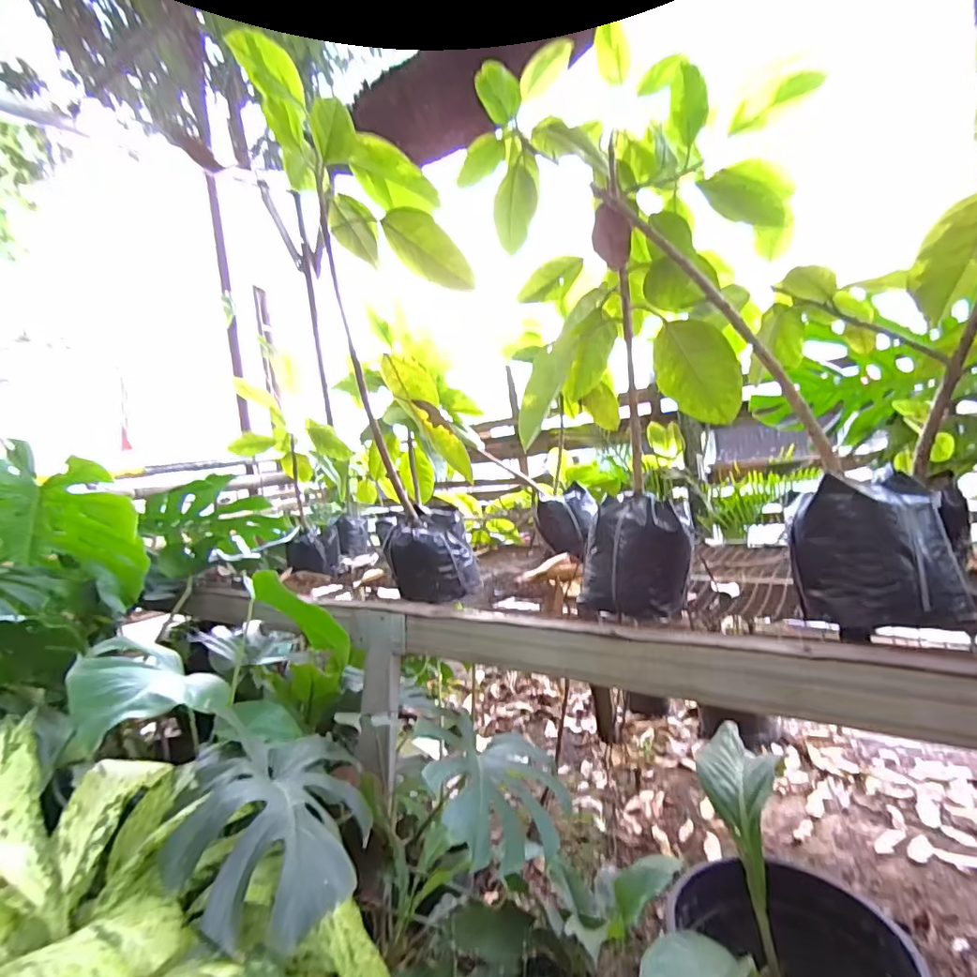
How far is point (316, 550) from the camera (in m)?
1.518
